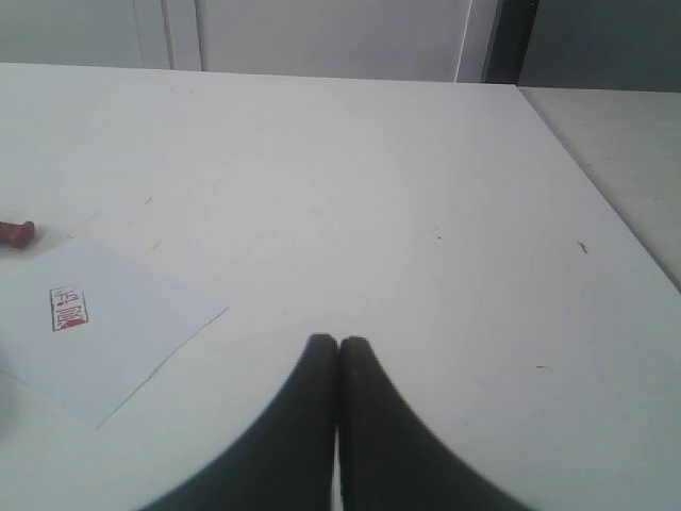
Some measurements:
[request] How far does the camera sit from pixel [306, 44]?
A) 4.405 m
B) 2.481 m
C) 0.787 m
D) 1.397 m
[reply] C) 0.787 m
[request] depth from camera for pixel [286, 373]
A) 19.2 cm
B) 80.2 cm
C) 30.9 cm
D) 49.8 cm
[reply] C) 30.9 cm
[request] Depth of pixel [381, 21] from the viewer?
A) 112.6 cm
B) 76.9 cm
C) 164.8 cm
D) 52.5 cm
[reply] B) 76.9 cm
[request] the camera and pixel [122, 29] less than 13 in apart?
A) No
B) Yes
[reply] A) No
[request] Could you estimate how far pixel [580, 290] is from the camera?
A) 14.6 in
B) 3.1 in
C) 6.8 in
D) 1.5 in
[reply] A) 14.6 in
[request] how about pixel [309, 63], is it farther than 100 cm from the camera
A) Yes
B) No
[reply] B) No
